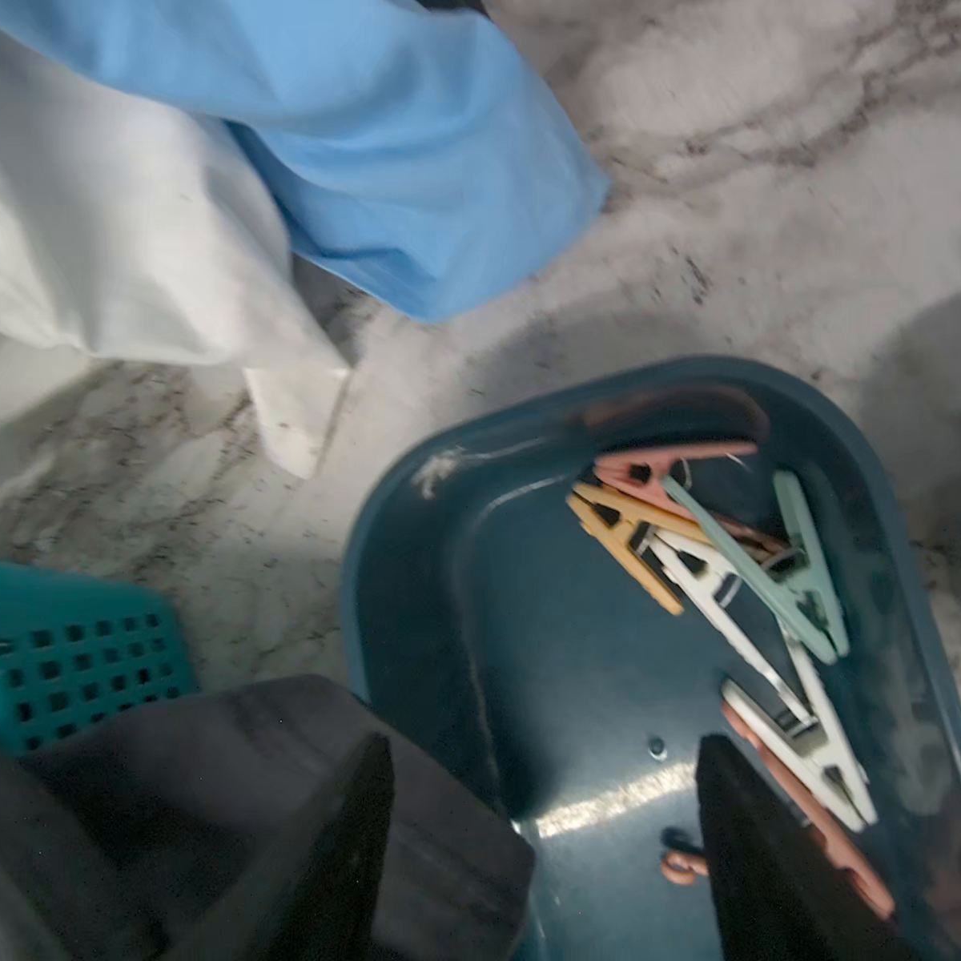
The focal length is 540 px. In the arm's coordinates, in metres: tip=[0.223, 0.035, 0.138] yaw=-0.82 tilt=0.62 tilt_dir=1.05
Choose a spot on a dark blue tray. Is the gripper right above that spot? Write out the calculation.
Dark blue tray: at (524, 662)
Where the gripper would land: (611, 642)
Error right in the picture ≈ -0.036 m
Error up in the picture ≈ -0.009 m
Picture right, in the arm's axes = (cos(yaw), sin(yaw)) = (cos(-0.82), sin(-0.82)) = (0.682, -0.731)
Picture up, in the arm's axes = (-sin(yaw), cos(yaw)) = (0.731, 0.682)
Move = error right · picture right + error up · picture up = -0.036 · (0.682, -0.731) + (-0.009) · (0.731, 0.682) = (-0.031, 0.020) m
Goal = tip + move = (0.223, 0.035) + (-0.031, 0.020) = (0.192, 0.055) m
Distance to move = √((-0.031)² + 0.020²) = 0.037 m
Lined up (within 0.02 m)? 0.037 ≥ 0.02, so no
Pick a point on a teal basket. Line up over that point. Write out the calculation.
Teal basket: at (54, 649)
Where the gripper would land: (611, 642)
Error right in the picture ≈ -0.185 m
Error up in the picture ≈ 0.001 m
Picture right, in the arm's axes = (cos(yaw), sin(yaw)) = (cos(-0.82), sin(-0.82)) = (0.682, -0.731)
Picture up, in the arm's axes = (-sin(yaw), cos(yaw)) = (0.731, 0.682)
Move = error right · picture right + error up · picture up = -0.185 · (0.682, -0.731) + 0.001 · (0.731, 0.682) = (-0.125, 0.136) m
Goal = tip + move = (0.223, 0.035) + (-0.125, 0.136) = (0.098, 0.171) m
Distance to move = √((-0.125)² + 0.136²) = 0.185 m
Lined up to begin with (within 0.02 m)? 0.185 ≥ 0.02, so no
